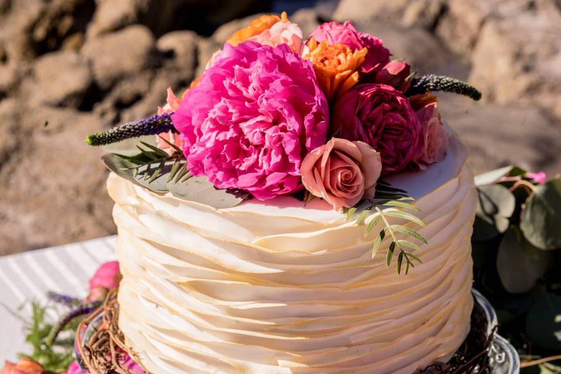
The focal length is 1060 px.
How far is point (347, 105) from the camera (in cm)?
65.8
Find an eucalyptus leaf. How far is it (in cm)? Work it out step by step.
Position in the image: (206, 192)
Edges: (167, 185), (245, 199)
Apparent size = √((245 - 167)² + (199 - 185)²) = 79 px
True size ≈ 5.0 cm
Depth = focal length · true size / apparent size = 1060 · 5.0 / 79 = 67.1 cm
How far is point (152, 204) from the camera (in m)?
0.68
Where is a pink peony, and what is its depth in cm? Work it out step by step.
Position in the image: (254, 119)
Edges: (215, 186), (292, 52)
Apparent size = √((292 - 215)² + (186 - 52)²) = 155 px
True size ≈ 9.4 cm
Depth = focal length · true size / apparent size = 1060 · 9.4 / 155 = 64.3 cm
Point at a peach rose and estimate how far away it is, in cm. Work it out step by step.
Position in the image: (341, 172)
Edges: (302, 176), (381, 167)
Apparent size = √((381 - 302)² + (176 - 167)²) = 80 px
True size ≈ 4.8 cm
Depth = focal length · true size / apparent size = 1060 · 4.8 / 80 = 63.6 cm
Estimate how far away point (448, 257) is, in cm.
69.8
